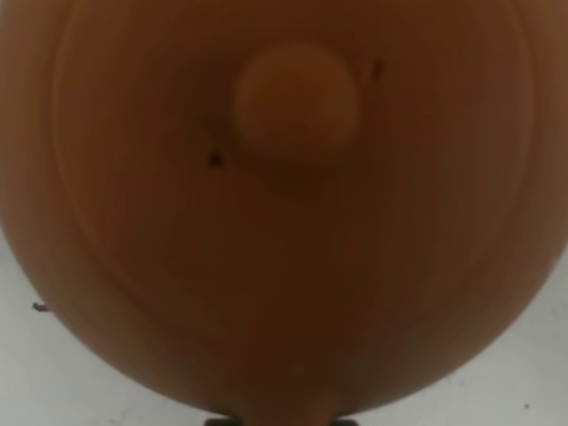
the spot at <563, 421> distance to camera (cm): 17.4
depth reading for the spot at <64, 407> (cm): 18.4
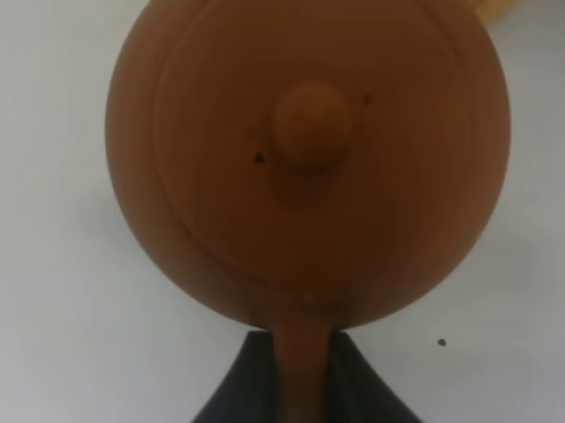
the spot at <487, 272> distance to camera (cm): 18.4
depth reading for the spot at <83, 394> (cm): 21.4
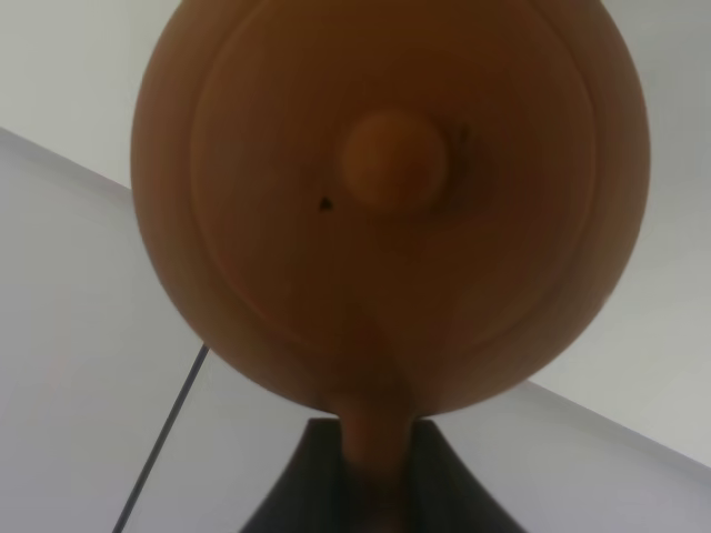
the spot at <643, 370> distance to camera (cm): 35.8
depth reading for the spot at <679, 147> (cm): 22.8
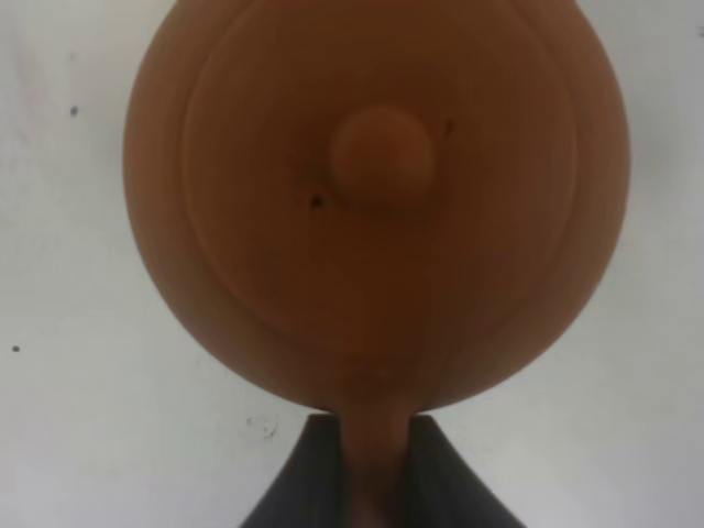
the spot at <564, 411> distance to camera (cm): 21.6
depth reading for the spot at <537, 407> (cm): 21.7
